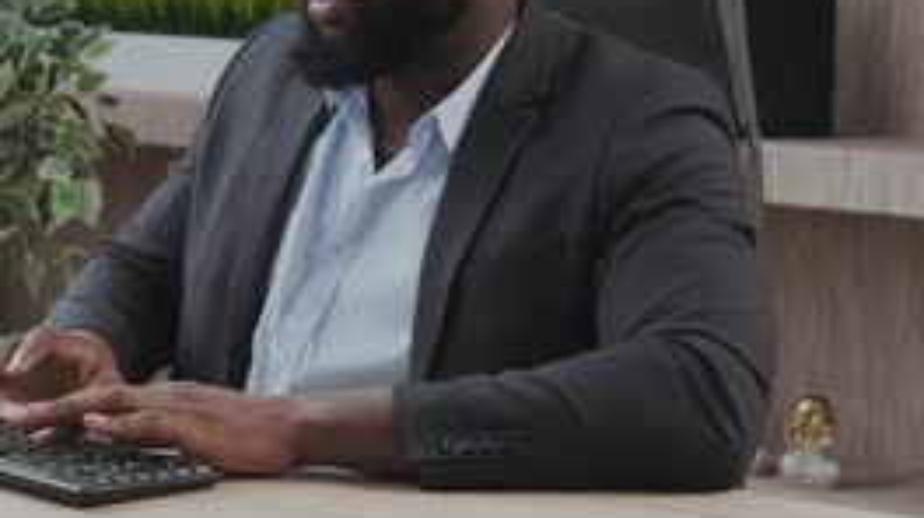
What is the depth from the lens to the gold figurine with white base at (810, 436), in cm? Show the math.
Opposite edges: (810, 394), (810, 487)
Actual size across the view ≈ 11.9 cm
Apparent size = 487 - 394 = 93 px
Focal length ≈ 2840 px
Distance from the camera = focal length * actual size / apparent size = 2840 * 11.9 / 93 = 363.4 cm
